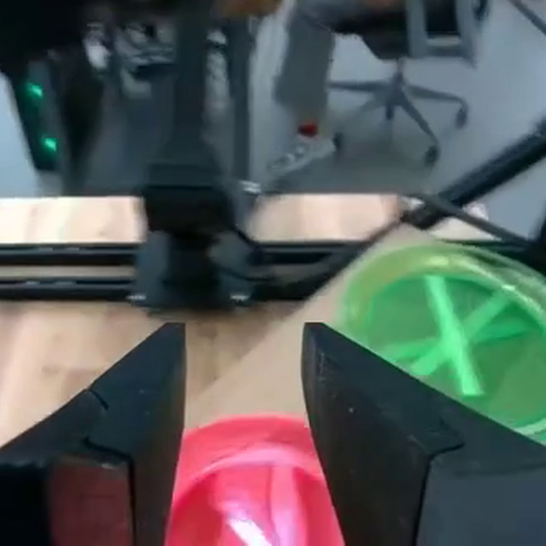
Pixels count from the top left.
The lateral correction needed for the green plate @ <466, 328> is to the right.
The pink plate @ <240, 467> lies roughly 198 mm from the fingertips.
